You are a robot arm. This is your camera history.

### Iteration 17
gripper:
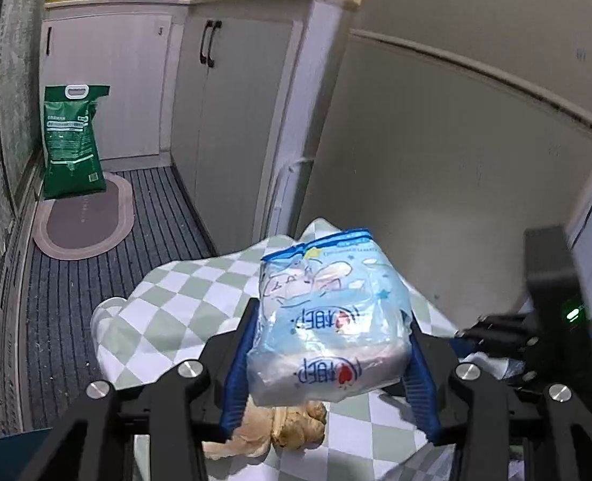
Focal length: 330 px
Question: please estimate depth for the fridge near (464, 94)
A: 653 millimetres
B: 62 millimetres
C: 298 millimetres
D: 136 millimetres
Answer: C


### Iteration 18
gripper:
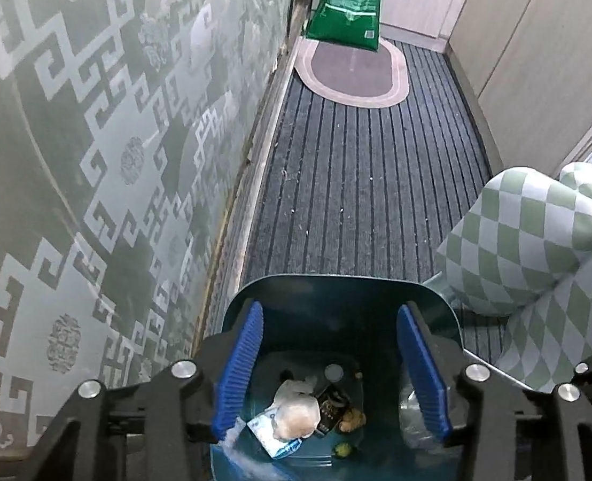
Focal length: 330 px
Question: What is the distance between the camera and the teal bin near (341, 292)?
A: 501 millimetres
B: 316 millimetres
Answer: B

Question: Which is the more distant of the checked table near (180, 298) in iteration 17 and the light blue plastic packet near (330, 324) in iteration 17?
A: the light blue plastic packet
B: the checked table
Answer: B

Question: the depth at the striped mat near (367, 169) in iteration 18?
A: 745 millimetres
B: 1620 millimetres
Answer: A

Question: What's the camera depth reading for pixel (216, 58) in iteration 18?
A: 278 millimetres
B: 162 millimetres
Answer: A

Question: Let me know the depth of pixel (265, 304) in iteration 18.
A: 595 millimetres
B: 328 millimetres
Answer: B

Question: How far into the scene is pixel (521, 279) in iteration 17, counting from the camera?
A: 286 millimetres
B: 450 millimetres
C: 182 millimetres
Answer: A

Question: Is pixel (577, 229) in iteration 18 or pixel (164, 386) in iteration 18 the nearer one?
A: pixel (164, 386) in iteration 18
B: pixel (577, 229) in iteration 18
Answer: A

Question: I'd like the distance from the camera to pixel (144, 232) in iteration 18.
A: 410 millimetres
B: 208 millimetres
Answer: B

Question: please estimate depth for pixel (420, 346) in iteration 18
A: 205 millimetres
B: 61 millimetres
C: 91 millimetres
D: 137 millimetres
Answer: C

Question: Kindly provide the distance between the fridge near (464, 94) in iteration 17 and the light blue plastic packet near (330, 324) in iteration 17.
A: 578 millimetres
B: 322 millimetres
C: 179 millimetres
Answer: B

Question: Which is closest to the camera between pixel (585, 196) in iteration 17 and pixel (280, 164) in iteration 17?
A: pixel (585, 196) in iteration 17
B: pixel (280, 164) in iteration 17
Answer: A

